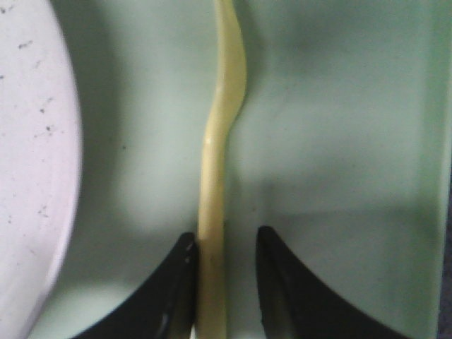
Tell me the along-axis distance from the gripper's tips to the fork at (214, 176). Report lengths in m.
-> 0.006 metres
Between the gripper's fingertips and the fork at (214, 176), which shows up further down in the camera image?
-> the gripper's fingertips
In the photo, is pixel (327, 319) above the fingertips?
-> no
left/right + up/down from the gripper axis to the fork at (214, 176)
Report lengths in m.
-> left by 0.006 metres and up by 0.026 metres
